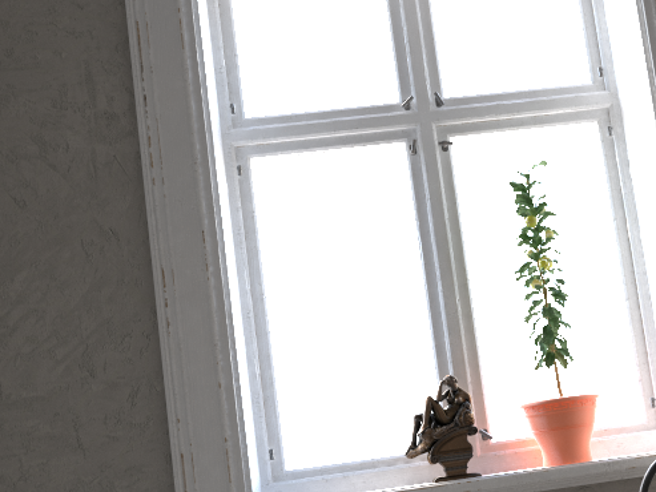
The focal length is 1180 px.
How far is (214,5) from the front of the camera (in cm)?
405

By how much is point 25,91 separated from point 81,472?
1131 mm

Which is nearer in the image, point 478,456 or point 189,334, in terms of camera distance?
point 189,334

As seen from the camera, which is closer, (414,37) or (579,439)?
(579,439)

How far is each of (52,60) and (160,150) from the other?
429 millimetres

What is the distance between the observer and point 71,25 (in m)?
3.66

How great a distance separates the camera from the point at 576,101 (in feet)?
13.0

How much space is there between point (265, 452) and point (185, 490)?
1.50 feet

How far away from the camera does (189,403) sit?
3407mm

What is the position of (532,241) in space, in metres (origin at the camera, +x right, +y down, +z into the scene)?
(0.66, -0.02, 3.76)

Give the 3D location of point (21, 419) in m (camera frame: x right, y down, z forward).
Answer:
(-0.86, 0.49, 3.43)

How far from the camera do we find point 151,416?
11.3ft

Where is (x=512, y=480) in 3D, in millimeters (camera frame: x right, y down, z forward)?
(562, 717, 3535)

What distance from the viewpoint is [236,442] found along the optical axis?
11.1 ft

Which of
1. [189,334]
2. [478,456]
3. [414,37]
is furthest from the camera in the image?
[414,37]

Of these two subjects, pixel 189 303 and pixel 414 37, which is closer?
pixel 189 303

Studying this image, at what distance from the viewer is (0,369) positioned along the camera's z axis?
3.46 meters

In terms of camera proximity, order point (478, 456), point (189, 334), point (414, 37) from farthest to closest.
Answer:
point (414, 37)
point (478, 456)
point (189, 334)

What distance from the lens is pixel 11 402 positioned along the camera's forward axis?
11.3 feet

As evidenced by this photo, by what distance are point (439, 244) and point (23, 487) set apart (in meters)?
1.48

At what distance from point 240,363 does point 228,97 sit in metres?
0.97

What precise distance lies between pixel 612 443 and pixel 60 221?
72.9 inches

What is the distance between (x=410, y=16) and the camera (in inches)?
159
